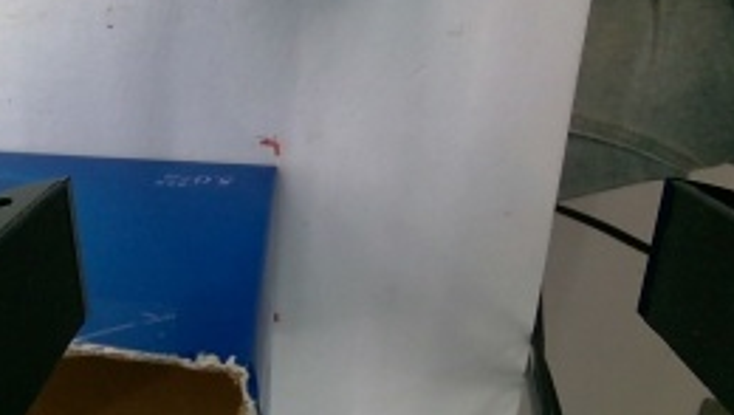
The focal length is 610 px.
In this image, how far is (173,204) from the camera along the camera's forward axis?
240 mm

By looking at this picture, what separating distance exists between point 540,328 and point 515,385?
0.124 feet

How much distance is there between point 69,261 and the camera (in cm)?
9.2

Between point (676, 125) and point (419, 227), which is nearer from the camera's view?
point (419, 227)

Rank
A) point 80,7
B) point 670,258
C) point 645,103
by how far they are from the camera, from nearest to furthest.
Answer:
point 670,258 < point 80,7 < point 645,103

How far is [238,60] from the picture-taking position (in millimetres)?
284

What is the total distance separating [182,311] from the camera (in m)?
0.165

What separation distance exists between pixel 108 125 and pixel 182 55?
2.00 inches

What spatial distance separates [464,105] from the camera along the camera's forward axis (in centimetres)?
30.4

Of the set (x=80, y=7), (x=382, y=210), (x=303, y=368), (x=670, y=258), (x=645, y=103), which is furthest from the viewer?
(x=645, y=103)

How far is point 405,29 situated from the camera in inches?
11.31

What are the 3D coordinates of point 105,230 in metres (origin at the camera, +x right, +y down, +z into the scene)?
(-0.094, 0.008, 0.212)

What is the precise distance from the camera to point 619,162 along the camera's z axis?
1.452 feet

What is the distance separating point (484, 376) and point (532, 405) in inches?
1.48

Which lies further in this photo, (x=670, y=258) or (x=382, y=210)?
(x=382, y=210)

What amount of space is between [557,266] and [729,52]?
750 mm

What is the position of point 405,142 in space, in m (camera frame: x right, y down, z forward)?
(0.018, -0.032, 0.307)

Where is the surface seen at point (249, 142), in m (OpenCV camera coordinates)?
(-0.058, -0.032, 0.298)

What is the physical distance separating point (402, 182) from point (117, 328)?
0.186 metres

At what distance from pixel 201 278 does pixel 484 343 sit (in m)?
0.212

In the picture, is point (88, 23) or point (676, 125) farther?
point (676, 125)

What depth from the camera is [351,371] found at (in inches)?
13.85

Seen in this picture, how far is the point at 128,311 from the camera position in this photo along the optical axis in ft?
0.529
